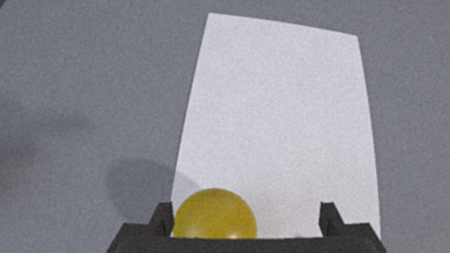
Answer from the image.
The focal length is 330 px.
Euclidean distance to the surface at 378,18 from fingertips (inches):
16
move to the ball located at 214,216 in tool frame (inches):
1 left / 1 down / 2 forward
